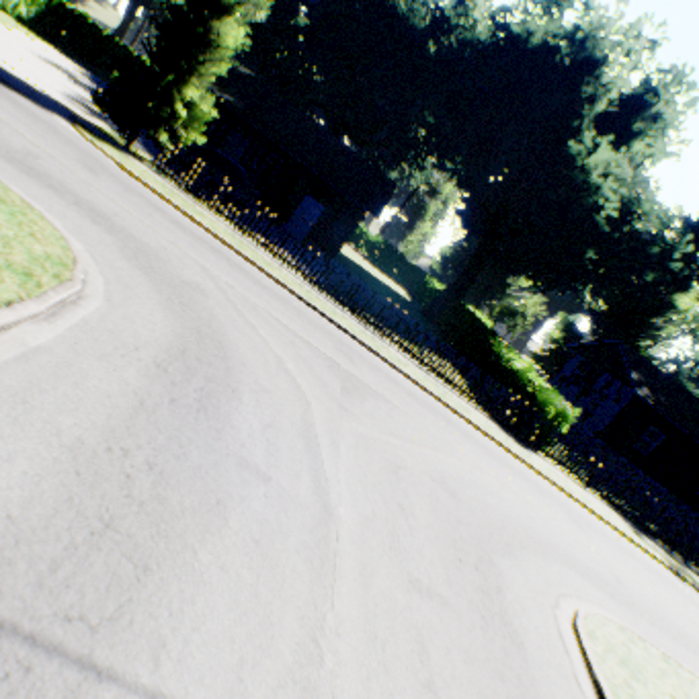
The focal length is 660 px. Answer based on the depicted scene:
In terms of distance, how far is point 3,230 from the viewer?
8.77 metres

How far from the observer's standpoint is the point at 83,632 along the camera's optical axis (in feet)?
13.7

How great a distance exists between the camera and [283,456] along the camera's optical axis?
347 inches

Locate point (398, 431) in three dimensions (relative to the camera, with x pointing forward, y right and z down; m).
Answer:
(14.02, 1.03, 1.75)

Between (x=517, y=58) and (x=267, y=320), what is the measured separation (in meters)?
31.8

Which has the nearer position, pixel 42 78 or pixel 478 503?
pixel 478 503

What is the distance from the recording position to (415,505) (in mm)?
10609

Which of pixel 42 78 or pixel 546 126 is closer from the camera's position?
pixel 42 78

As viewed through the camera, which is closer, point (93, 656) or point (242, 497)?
point (93, 656)

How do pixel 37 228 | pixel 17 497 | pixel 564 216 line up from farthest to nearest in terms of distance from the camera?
pixel 564 216 > pixel 37 228 > pixel 17 497

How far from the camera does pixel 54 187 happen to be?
1268 cm

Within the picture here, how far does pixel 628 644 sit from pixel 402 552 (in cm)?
551

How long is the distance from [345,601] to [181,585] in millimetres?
2071

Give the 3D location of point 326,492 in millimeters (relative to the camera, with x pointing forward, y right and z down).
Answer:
(8706, -313, 1912)

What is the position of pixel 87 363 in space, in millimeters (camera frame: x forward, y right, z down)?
(7375, -3006, 166)

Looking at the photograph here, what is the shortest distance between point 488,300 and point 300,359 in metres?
62.3

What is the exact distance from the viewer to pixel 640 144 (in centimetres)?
4242

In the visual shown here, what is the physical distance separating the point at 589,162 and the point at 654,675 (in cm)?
2887

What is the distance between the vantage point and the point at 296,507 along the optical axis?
7754 millimetres

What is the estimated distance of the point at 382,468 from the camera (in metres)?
11.1

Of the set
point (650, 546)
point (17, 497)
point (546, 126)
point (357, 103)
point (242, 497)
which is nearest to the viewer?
point (17, 497)

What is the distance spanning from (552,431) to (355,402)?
13.2 m

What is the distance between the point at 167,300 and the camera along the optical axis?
1120 centimetres
